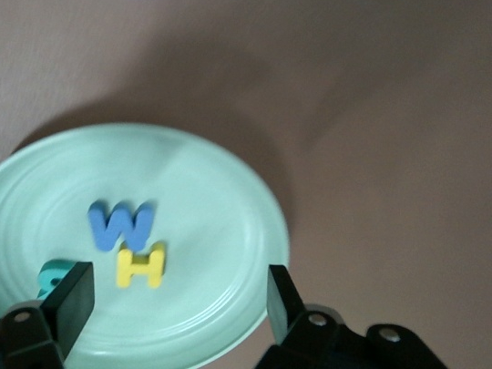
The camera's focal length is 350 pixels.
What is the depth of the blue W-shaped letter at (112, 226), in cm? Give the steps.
Physical span: about 3.7 cm
Edges: (91, 225), (151, 228)
Span in the image = sqrt((151 - 91)^2 + (228 - 225)^2) = 60 px
Depth = focal length * physical span / span in the image = 350 * 3.7 / 60 = 21.6 cm
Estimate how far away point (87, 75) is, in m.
0.189
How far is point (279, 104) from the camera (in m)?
0.210
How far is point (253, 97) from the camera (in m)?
0.206
